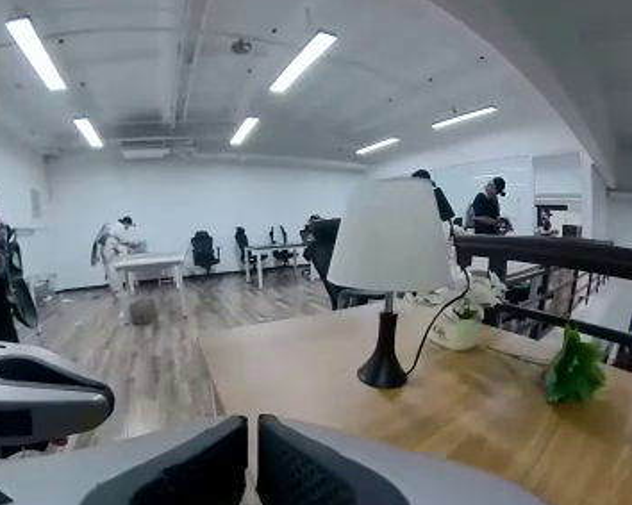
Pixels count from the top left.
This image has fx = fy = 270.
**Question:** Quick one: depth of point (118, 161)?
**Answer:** ~4.939 meters

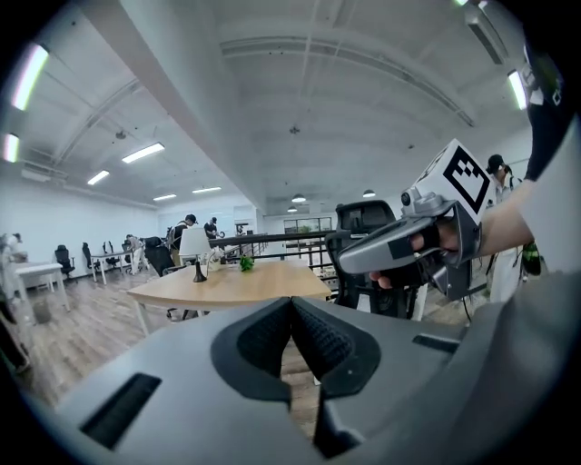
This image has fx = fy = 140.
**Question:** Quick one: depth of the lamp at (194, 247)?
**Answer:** ~0.791 meters

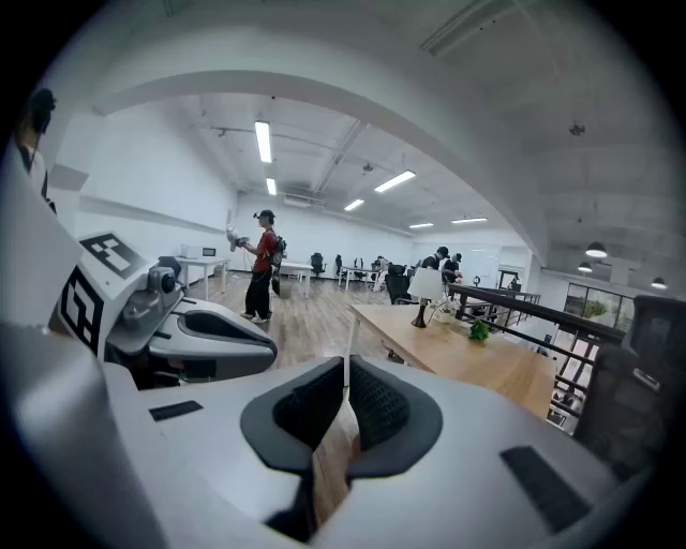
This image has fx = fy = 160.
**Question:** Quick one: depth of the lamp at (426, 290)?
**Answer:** ~0.898 meters

